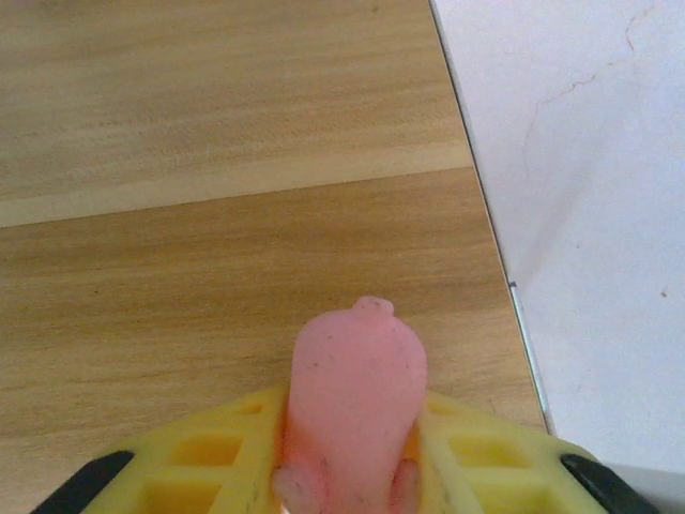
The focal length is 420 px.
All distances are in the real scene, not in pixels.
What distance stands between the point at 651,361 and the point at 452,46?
277 millimetres

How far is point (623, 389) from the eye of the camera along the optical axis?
0.25 m

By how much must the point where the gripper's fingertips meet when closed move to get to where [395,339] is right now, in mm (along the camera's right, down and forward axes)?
(9, -18, -13)

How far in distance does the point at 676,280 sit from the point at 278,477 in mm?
308

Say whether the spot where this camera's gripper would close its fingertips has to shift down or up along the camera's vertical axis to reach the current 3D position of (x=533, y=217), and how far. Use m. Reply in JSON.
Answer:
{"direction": "up", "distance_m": 0.061}

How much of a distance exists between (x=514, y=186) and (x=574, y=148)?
58 mm

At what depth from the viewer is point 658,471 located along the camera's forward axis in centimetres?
23.6

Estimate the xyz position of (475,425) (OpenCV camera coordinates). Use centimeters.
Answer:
(2.3, 2.9, 7.2)

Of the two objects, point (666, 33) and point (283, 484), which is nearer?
point (283, 484)

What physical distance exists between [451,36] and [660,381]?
29.9 centimetres

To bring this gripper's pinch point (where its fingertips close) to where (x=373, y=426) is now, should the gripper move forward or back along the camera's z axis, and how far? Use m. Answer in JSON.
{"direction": "back", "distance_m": 0.022}

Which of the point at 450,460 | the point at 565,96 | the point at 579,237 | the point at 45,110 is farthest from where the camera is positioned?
the point at 565,96

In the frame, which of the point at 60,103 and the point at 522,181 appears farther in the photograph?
the point at 522,181

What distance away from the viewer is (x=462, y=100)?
1.089ft

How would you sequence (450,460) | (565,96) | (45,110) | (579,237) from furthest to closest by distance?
(565,96) > (579,237) > (45,110) > (450,460)

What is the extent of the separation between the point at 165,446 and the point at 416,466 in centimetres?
4.1

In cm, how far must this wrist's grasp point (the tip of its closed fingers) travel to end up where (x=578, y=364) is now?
22.2

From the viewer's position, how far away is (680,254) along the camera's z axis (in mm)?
279

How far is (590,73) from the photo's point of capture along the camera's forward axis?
1.098 feet

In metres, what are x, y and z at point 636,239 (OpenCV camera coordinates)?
(0.202, -0.012, 0.284)

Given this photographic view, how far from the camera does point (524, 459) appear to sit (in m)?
0.06

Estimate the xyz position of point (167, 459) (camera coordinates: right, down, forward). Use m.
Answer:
(-0.026, 0.031, 0.063)

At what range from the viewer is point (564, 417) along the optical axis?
24.8 cm

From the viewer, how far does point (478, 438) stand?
7.1cm

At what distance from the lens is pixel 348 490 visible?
0.232 feet

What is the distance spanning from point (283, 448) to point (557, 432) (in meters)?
0.23

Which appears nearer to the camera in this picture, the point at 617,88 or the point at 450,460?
the point at 450,460
